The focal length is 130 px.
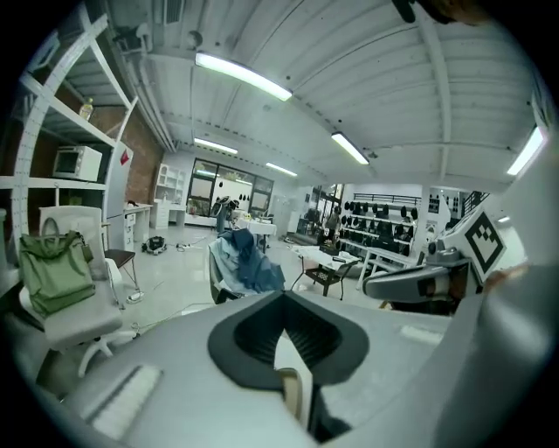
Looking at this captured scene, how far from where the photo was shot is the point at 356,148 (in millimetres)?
1963

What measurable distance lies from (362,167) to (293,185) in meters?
2.42

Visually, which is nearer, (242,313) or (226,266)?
(242,313)

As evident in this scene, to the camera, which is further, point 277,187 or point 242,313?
point 277,187

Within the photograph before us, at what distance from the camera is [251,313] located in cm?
6.4

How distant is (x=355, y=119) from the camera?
64.51 inches

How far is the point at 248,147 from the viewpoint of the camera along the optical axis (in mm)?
3382

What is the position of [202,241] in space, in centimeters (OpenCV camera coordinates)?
(-186.1, 37.8, 285.8)

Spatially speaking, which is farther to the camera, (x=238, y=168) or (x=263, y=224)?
(x=238, y=168)

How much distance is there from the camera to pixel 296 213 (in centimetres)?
474.4

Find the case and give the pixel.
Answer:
[293,390]

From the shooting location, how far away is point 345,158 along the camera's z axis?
116.35 inches

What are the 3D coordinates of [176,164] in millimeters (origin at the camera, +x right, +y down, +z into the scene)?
(-3394, -2002, 3441)

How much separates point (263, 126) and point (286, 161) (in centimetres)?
148.9

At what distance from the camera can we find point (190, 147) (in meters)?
3.58

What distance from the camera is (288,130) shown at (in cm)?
245.8

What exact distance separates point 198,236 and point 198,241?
0.46 meters

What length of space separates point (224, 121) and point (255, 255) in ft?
10.17
